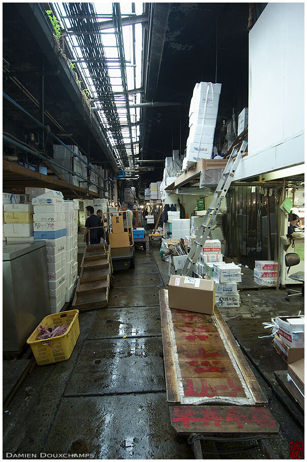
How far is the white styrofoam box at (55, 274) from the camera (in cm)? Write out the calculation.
Edge pixels: (48, 273), (64, 273)
True size ≈ 31.9 cm
Size in pixels = 64 − 48 = 16 px
Focal length ≈ 210 px
Depth = focal length × true size / size in pixels = 210 × 31.9 / 16 = 418.7 cm
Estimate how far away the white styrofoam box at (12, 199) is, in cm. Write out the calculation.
Edge pixels: (2, 198), (19, 198)
True size ≈ 36.1 cm
Size in pixels = 19 − 2 = 17 px
Depth = focal length × true size / size in pixels = 210 × 36.1 / 17 = 445.9 cm
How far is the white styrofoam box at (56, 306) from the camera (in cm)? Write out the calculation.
Edge pixels: (51, 298), (51, 313)
True size ≈ 30.5 cm
Size in pixels = 313 − 298 = 15 px
Depth = focal length × true size / size in pixels = 210 × 30.5 / 15 = 427.0 cm
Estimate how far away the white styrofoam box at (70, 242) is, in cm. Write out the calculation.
Edge pixels: (69, 236), (70, 250)
True size ≈ 32.4 cm
Size in pixels = √((70 − 69)² + (250 − 236)²) = 14 px
Depth = focal length × true size / size in pixels = 210 × 32.4 / 14 = 486.0 cm
